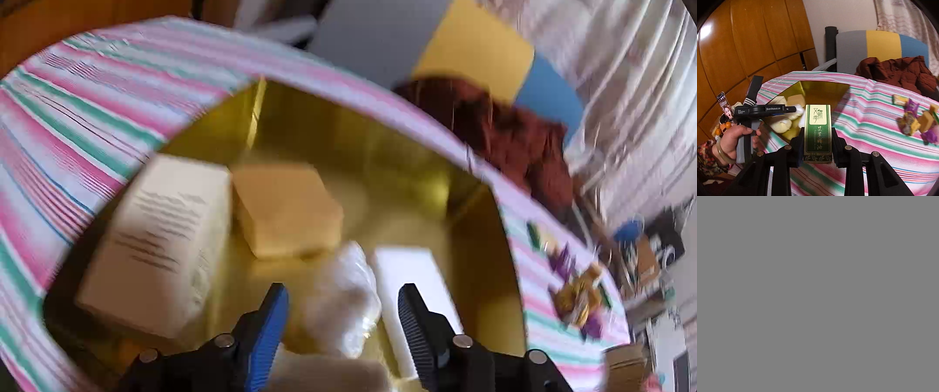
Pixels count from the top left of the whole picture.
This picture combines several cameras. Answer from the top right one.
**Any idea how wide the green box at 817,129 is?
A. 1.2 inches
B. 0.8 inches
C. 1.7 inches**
A. 1.2 inches

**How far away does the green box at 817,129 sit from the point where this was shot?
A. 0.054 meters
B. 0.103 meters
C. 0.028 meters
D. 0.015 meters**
B. 0.103 meters

